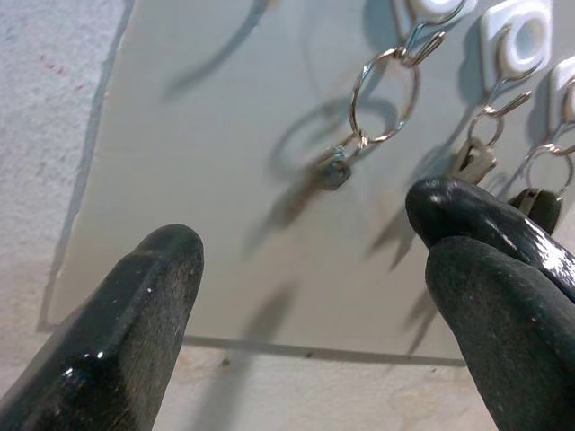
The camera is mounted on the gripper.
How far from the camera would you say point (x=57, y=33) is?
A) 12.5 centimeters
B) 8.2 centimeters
A
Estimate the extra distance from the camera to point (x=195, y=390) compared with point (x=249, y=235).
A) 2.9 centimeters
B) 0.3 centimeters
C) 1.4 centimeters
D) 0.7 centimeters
A
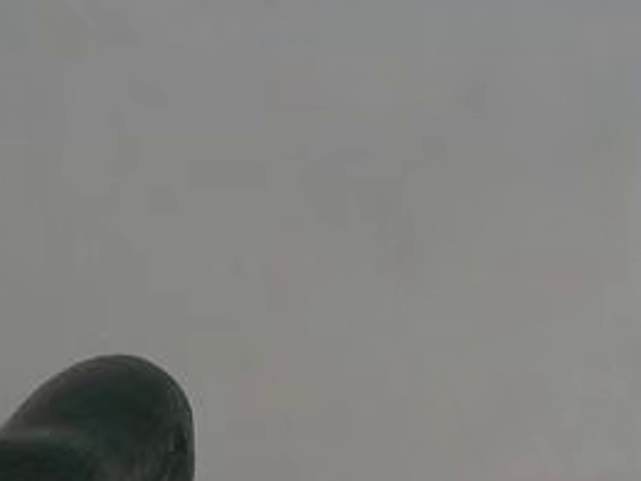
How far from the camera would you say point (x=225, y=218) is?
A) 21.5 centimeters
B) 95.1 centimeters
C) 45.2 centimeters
A
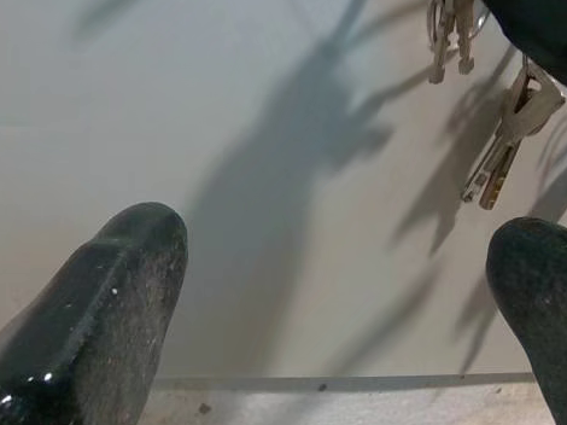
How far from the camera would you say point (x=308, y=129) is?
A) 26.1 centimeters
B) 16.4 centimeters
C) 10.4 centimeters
B
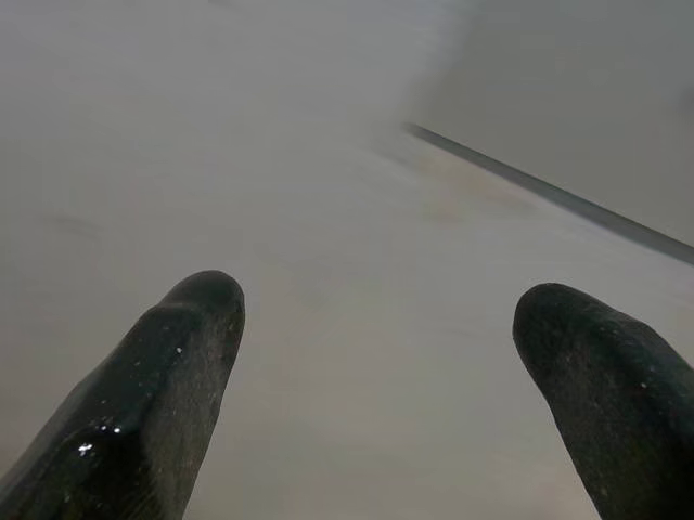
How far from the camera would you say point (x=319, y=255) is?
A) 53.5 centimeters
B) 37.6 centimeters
B
